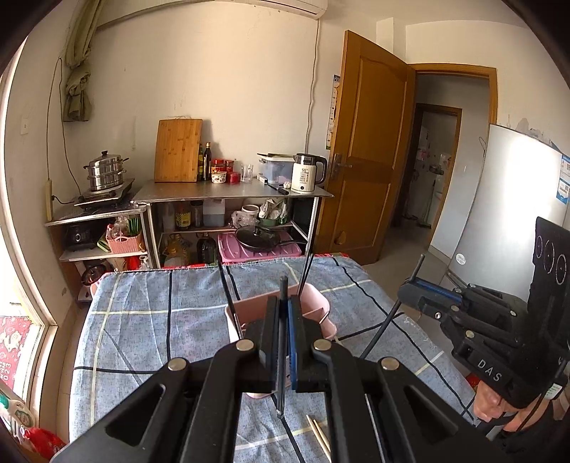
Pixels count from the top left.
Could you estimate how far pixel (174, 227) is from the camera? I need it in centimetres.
138.6 centimetres.

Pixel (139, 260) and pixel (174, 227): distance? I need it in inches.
13.3 inches.

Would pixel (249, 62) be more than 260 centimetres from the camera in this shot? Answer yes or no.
No.

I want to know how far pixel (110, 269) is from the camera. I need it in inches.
46.3 inches.

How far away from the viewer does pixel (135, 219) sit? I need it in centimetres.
102.9 centimetres.

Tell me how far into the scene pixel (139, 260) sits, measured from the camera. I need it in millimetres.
1243 millimetres.

